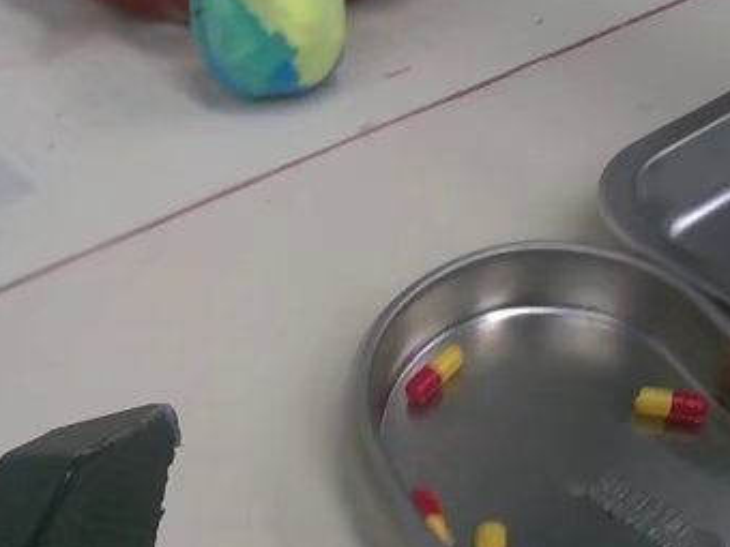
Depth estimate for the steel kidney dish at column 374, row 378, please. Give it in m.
Roughly 0.22 m

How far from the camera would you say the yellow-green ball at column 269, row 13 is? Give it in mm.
Roughly 350 mm

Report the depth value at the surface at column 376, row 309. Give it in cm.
Roughly 27 cm

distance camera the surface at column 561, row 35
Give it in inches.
Roughly 17 in

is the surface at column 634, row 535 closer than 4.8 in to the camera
No

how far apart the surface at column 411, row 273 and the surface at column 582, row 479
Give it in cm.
Roughly 9 cm

